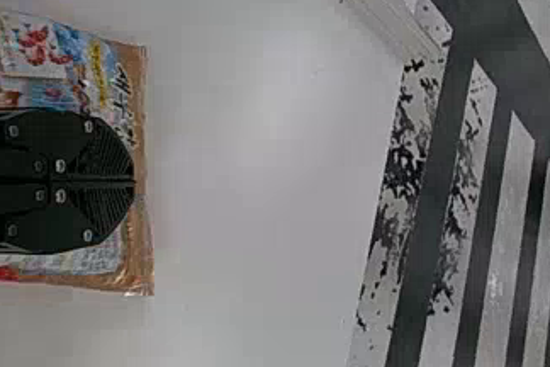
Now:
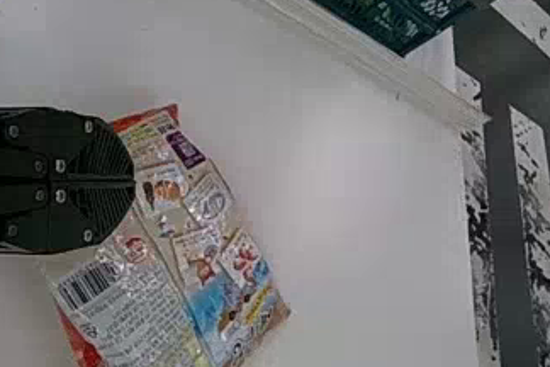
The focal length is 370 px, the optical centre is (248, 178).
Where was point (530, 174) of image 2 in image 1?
[473, 131]
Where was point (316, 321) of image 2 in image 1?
[175, 247]
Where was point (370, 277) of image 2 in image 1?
[257, 205]
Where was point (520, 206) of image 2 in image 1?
[455, 160]
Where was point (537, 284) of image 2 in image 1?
[449, 232]
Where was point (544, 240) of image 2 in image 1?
[466, 194]
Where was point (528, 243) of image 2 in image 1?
[452, 195]
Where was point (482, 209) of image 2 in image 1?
[421, 157]
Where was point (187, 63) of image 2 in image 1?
out of view
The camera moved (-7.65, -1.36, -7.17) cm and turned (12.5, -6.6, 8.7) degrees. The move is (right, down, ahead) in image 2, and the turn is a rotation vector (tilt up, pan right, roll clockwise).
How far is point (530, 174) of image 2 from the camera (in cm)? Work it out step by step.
In image 1: (473, 131)
Lens distortion: small
Without the rotation = (473, 131) rotated by (-12.5, 6.6, -8.7) degrees = (528, 172)
Disparity in x = 528 − 530 = -2 px, too small to triangulate
Depth ≈ 229.7 cm
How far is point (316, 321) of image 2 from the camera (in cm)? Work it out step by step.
In image 1: (175, 247)
Lens distortion: small
Without the rotation = (175, 247) rotated by (-12.5, 6.6, -8.7) degrees = (233, 341)
Disparity in x = 233 − 316 = -83 px
Pixels from centre = 233 − 248 = -15 px
Depth = (focal length × move right − pixels from centre × move ahead) / disparity = (370 × (-7.65) − (-15) × (-7.17)) / (-83) = (-2830.5 − 107.55) / (-83) = -2938.05 / (-83) = 35.4 cm
